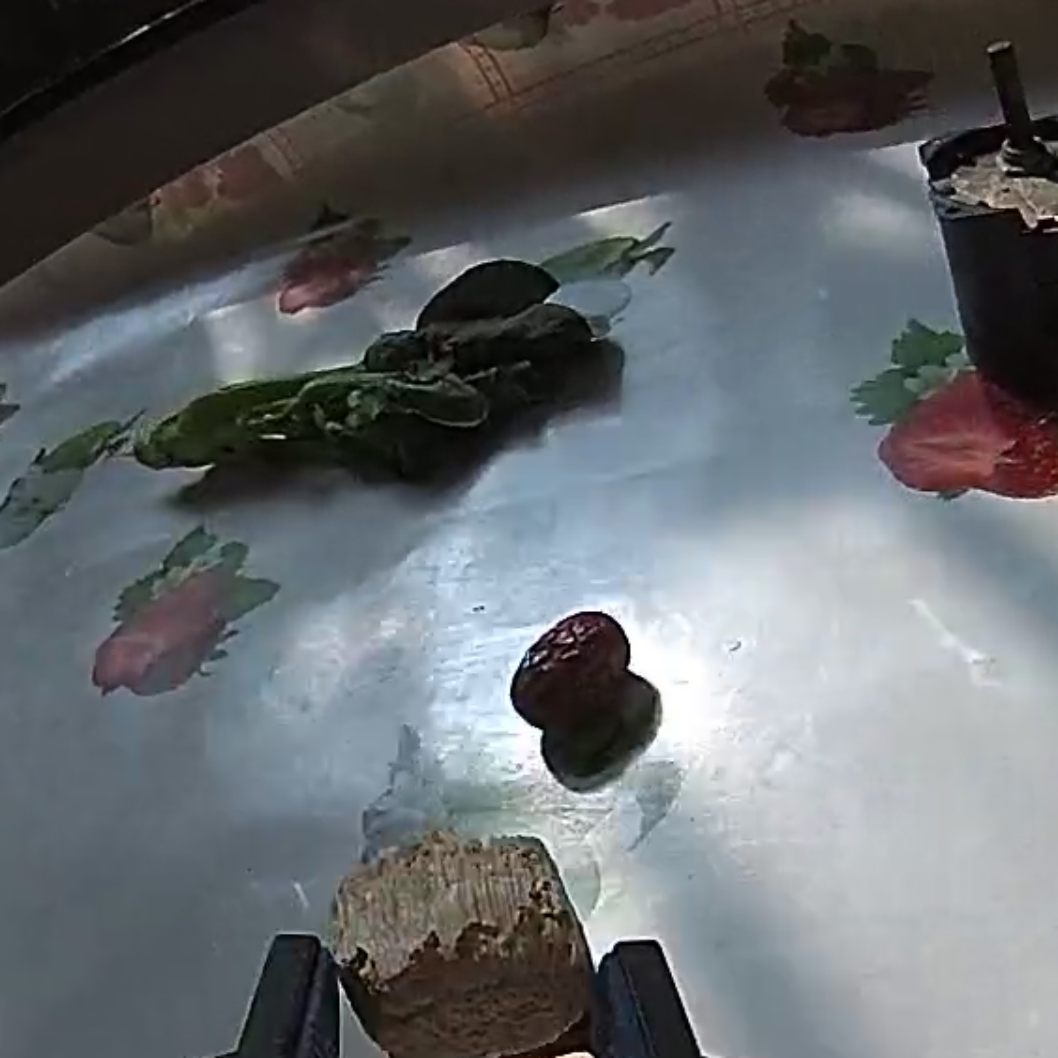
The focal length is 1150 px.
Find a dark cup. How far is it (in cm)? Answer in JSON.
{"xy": [1045, 256], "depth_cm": 24.7}
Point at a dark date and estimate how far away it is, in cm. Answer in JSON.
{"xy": [573, 668], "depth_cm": 26.2}
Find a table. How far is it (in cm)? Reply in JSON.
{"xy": [938, 801], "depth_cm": 21.2}
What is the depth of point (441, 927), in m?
0.114
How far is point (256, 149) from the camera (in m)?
0.585
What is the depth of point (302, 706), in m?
0.319
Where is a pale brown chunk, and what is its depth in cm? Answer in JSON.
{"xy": [460, 948], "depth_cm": 11.3}
